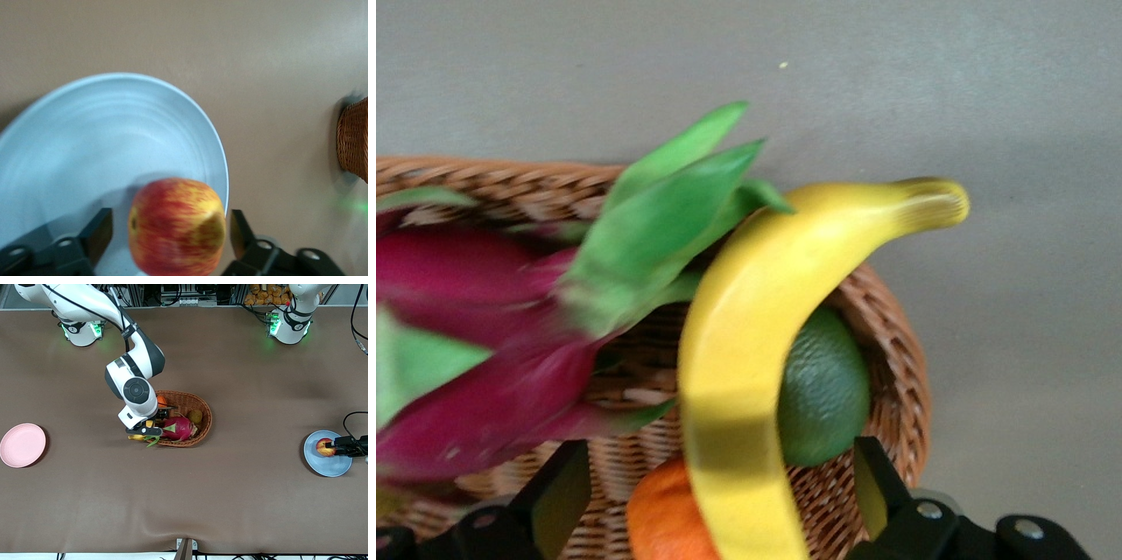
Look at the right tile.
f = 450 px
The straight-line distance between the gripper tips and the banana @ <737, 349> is 4.2 centimeters.
